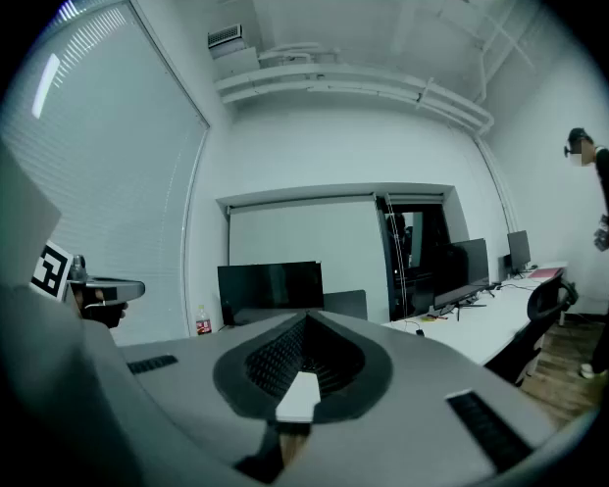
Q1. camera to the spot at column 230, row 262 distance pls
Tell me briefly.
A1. The camera is separated from the spot at column 230, row 262 by 1.205 metres.

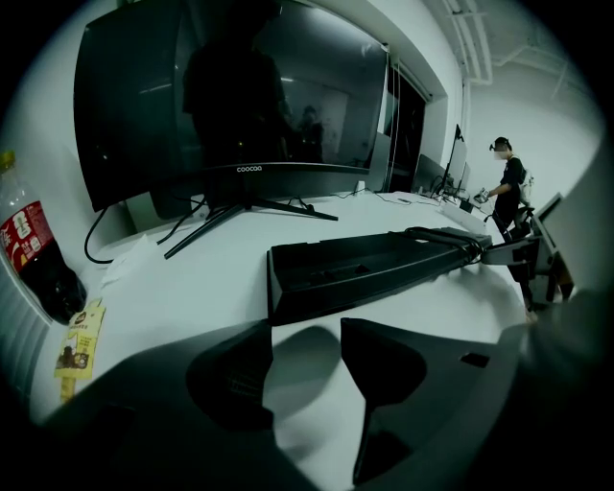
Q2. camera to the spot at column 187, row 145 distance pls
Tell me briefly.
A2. The camera is separated from the spot at column 187, row 145 by 0.158 metres.

